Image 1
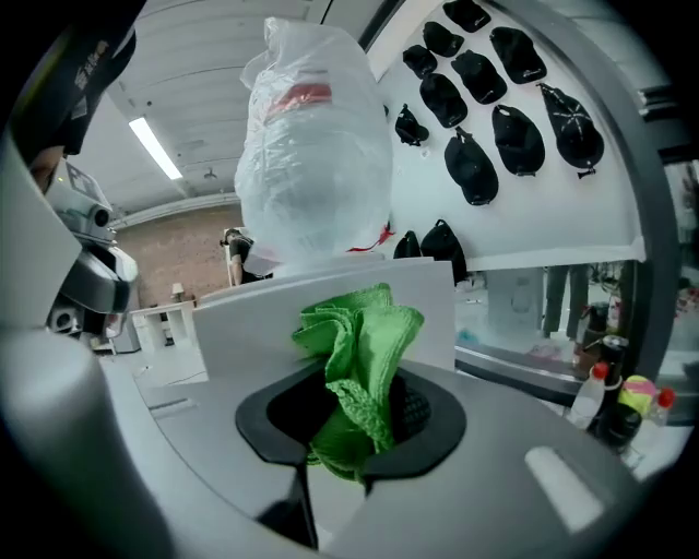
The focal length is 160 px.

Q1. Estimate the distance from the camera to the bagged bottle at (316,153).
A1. ~15.3 cm

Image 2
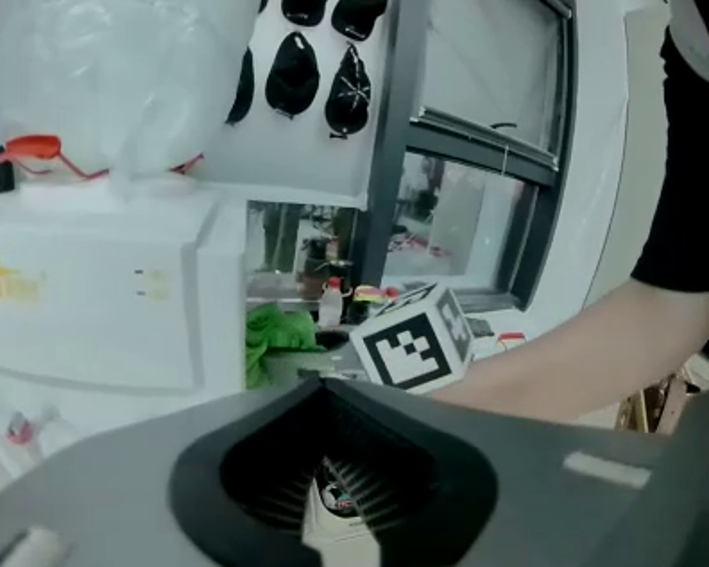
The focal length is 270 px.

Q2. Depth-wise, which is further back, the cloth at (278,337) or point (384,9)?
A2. Point (384,9)

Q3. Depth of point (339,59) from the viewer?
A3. ~62.6 cm

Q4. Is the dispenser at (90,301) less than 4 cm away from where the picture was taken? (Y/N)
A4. N

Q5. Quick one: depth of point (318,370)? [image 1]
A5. ~7.9 cm

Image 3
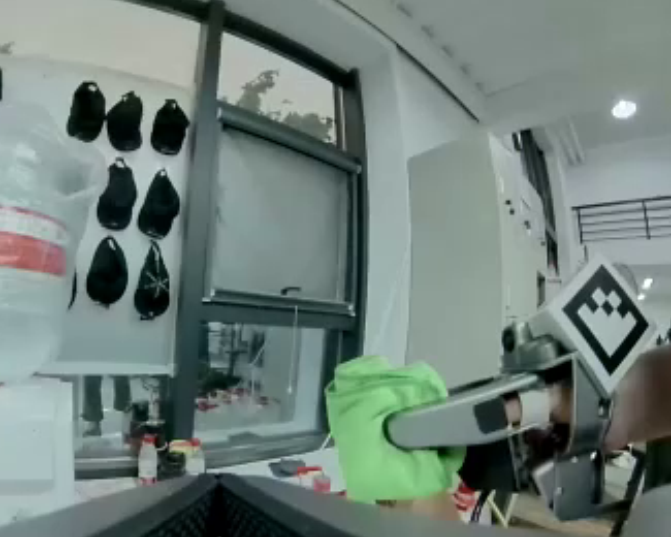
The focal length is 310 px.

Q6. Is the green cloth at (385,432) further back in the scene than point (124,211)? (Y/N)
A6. N

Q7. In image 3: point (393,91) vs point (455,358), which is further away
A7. Point (393,91)

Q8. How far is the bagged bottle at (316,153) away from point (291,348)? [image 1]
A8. ~19.0 cm

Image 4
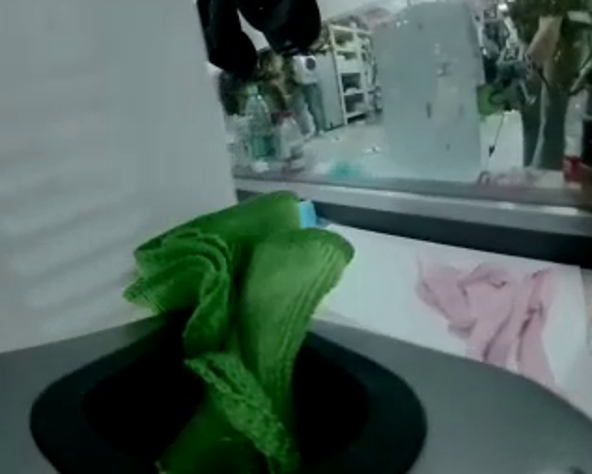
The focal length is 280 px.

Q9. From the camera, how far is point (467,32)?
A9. ~36.2 cm

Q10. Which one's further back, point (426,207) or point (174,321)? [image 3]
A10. Point (426,207)

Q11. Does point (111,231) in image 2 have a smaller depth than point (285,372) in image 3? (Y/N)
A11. Y

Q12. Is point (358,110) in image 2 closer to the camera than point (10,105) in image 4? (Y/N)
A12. N

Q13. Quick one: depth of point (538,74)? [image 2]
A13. ~84.0 cm

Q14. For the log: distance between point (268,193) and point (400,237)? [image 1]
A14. ~76.1 cm

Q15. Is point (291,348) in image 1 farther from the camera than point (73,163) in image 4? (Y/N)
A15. Y

